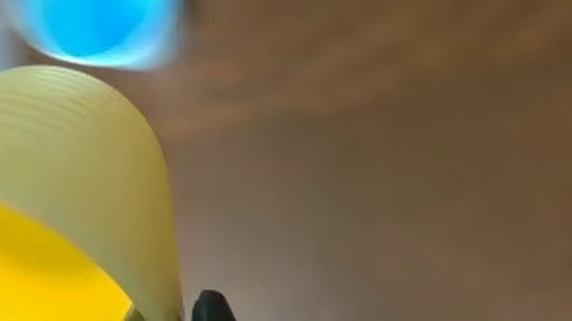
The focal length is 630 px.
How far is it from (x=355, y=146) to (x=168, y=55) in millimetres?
122

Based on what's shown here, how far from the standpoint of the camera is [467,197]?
0.368 meters

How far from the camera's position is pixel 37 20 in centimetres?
28.7

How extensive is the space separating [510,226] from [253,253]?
0.139 meters

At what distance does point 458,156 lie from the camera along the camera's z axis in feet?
1.209

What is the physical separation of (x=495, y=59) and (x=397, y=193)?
0.091m

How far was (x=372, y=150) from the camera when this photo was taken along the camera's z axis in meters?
0.370

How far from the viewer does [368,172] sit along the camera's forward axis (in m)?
0.370

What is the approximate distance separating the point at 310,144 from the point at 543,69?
131mm

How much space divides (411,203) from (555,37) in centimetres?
11.8

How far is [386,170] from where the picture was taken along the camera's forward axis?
1.213 ft

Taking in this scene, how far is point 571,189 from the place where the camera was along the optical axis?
367 mm

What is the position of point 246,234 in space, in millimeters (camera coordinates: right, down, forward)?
(-24, 42, 371)

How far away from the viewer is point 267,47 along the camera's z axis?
0.373m

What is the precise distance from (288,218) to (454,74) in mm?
122

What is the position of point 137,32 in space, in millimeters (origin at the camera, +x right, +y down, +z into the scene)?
(-74, -64, 306)

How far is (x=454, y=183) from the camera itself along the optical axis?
1.209 ft

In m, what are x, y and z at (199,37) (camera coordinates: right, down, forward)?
(-0.052, -0.074, 0.374)
